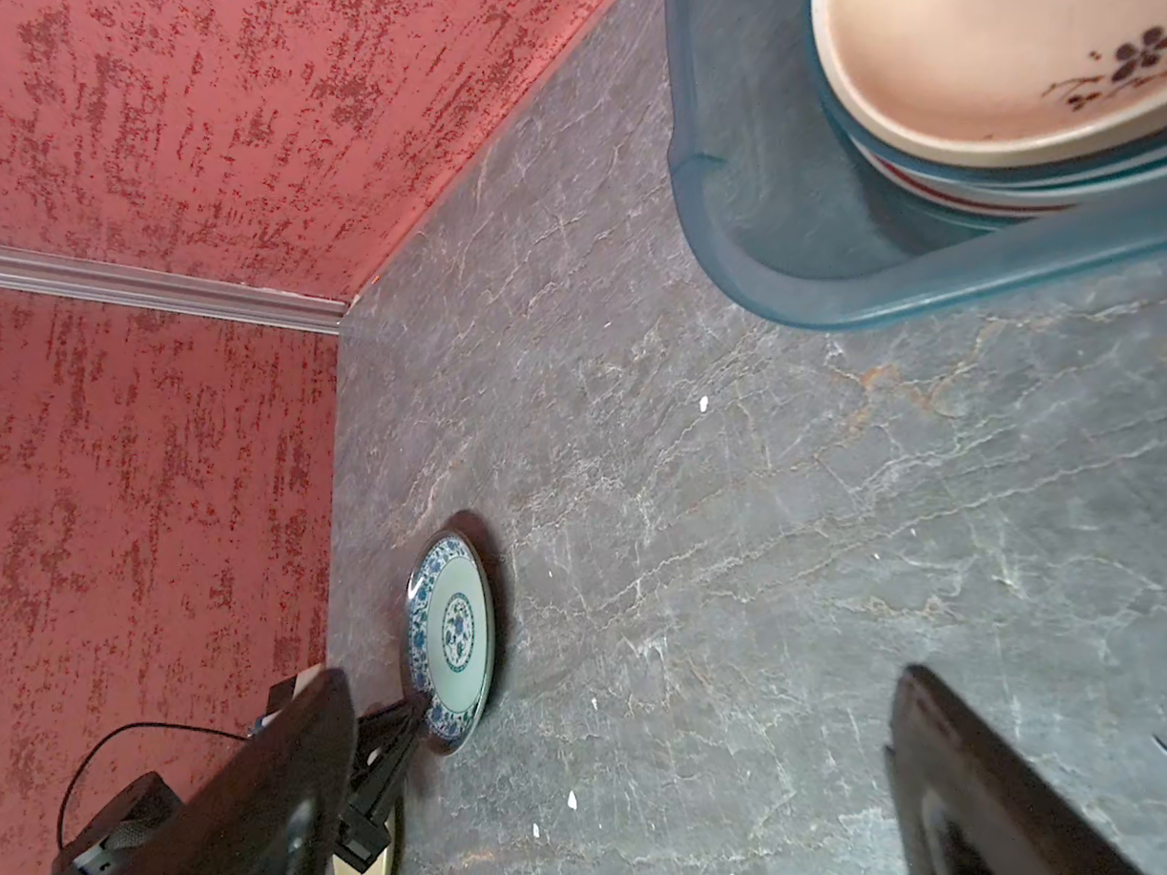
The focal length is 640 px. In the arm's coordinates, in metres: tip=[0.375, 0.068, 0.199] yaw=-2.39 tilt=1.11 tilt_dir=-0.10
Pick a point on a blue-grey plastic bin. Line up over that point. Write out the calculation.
Blue-grey plastic bin: at (895, 304)
Going straight down, the gripper lands at: (1073, 617)
Gap right in the picture ≈ 0.000 m
Gap up in the picture ≈ 0.079 m
Picture right, in the arm's axes = (cos(yaw), sin(yaw)) = (cos(-2.39), sin(-2.39)) = (-0.731, -0.683)
Picture up, in the arm's axes = (-sin(yaw), cos(yaw)) = (0.683, -0.731)
Move = gap right · picture right + gap up · picture up = 0.000 · (-0.731, -0.683) + 0.079 · (0.683, -0.731) = (0.054, -0.058) m
Goal = tip + move = (0.375, 0.068) + (0.054, -0.058) = (0.429, 0.010) m
Length of the move = √(0.054² + (-0.058)²) = 0.079 m
Lined up before the move (within 0.02 m)? 0.079 ≥ 0.02, so no
